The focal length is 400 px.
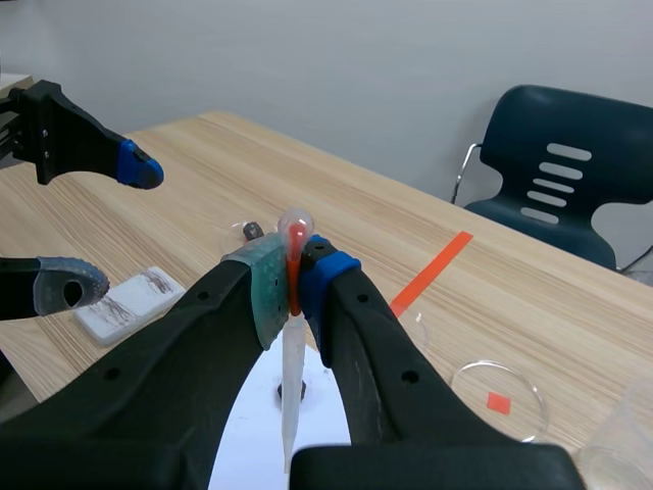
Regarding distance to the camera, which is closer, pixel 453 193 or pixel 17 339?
pixel 17 339

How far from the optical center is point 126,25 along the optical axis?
113.8 centimetres

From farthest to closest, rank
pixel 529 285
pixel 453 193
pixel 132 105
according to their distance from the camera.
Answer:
pixel 132 105
pixel 453 193
pixel 529 285

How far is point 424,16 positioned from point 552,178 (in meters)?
0.565

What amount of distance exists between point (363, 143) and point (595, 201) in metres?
0.685

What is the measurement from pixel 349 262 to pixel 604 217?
1329 mm

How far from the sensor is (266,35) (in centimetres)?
110.1

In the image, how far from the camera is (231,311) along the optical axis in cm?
8.9

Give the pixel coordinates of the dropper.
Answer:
(293, 379)

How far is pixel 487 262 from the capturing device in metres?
0.561

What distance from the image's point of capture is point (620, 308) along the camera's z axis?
504 mm

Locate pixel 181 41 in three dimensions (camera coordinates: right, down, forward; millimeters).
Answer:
(-438, -583, 1142)

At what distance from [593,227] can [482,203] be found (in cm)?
32.9

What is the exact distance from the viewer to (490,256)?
1.876 feet

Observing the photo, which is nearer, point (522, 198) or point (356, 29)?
point (356, 29)

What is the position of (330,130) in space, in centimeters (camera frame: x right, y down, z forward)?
(-0.9, -35.5, 125.6)

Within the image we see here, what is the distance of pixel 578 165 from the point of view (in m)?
1.071

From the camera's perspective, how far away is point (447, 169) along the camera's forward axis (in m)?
1.270
